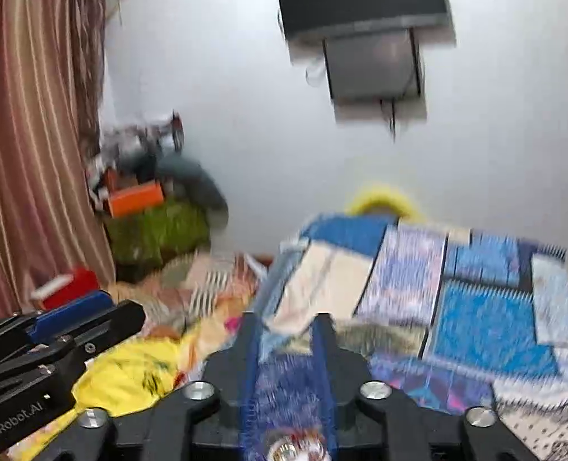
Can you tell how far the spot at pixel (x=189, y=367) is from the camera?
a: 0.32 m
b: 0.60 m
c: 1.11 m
b
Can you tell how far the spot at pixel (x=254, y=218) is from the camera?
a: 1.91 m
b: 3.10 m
a
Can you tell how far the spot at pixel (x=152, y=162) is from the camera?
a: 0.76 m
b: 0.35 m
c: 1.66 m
c
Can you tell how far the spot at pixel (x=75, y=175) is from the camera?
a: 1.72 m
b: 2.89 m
a
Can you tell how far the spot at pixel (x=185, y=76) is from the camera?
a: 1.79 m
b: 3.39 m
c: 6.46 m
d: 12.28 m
a
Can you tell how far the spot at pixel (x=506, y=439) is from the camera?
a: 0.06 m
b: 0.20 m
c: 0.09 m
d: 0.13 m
a
